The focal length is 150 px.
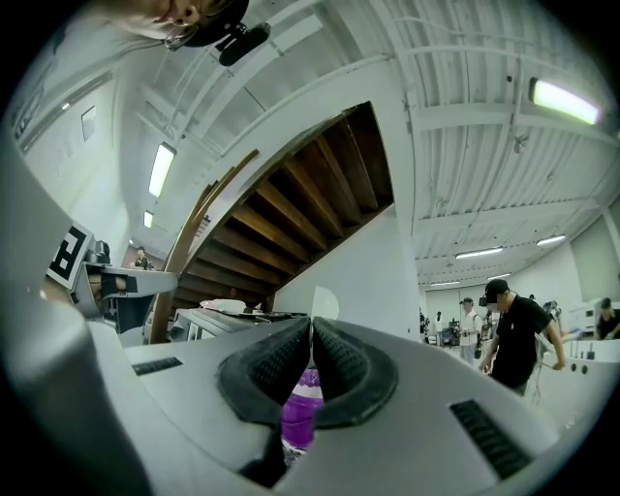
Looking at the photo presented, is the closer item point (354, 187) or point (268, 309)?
point (354, 187)

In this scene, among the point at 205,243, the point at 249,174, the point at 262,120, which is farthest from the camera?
the point at 249,174

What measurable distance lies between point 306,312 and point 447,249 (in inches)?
139.27

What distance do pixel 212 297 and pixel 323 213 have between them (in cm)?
181.8

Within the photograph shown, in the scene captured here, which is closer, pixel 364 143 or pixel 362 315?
pixel 364 143

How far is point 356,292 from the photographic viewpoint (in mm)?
1623

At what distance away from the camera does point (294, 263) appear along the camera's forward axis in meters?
2.013

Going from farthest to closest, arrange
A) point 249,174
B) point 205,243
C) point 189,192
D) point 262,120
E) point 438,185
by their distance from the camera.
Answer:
point 189,192
point 438,185
point 249,174
point 205,243
point 262,120

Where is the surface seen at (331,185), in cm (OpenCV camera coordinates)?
(18.2, -57.3, 128.8)

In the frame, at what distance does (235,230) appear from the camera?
129.4cm

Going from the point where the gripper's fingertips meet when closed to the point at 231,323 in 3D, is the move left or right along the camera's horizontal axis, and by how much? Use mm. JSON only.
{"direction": "left", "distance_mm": 392}

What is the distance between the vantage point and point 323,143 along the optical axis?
0.980 metres

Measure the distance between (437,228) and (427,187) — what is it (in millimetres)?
1090

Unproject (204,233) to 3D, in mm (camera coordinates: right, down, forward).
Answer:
(-953, -118, 1125)

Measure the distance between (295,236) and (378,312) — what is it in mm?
1244

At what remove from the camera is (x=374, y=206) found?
1687mm

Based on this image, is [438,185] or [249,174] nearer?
[249,174]

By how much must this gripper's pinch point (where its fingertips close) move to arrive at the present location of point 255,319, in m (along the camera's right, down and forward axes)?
(-0.310, 0.349, 0.629)

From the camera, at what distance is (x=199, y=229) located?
144.0 cm

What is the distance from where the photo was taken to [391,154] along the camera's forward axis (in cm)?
101.8

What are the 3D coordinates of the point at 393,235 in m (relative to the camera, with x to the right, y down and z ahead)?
(1.000, -0.139, 1.653)

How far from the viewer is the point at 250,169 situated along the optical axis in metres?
1.237

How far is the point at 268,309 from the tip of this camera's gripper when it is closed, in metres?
2.348

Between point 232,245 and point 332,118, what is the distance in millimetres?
1323

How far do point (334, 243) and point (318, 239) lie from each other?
29.1 centimetres

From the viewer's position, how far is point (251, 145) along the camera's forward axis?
3.541ft

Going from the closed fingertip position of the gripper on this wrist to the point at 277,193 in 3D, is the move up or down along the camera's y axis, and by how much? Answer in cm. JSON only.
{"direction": "up", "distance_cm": 50.9}
